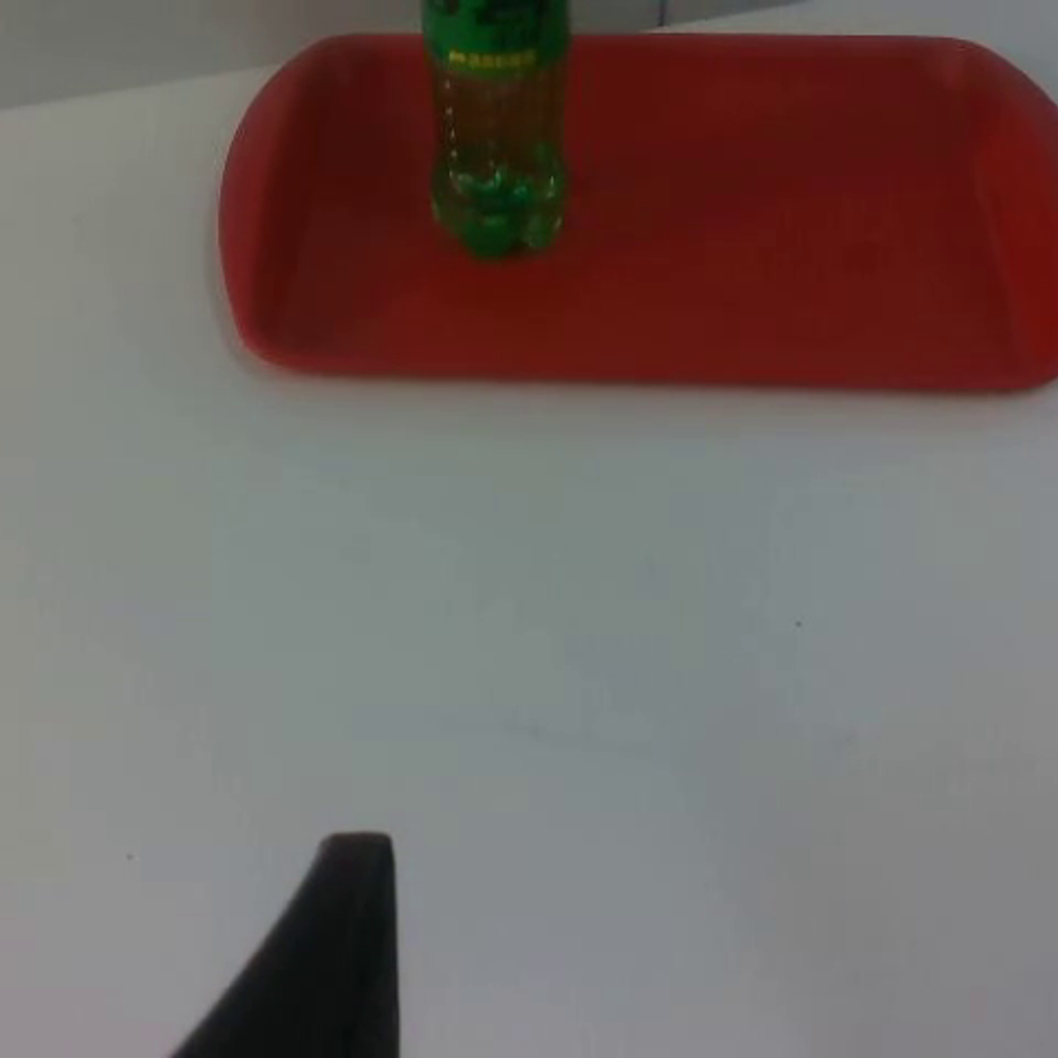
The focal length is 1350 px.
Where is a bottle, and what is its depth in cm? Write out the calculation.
Pixel: (494, 49)
Edge pixels: (439, 128), (560, 128)
Span in the image = 560 - 439 = 121 px
True span ≈ 5.2 cm
Depth = focal length × true span / span in the image = 1350 × 5.2 / 121 = 58.0 cm
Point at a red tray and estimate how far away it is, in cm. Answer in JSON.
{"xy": [807, 210], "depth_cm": 63.4}
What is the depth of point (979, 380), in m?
0.55
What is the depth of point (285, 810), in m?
0.45
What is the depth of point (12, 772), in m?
0.46
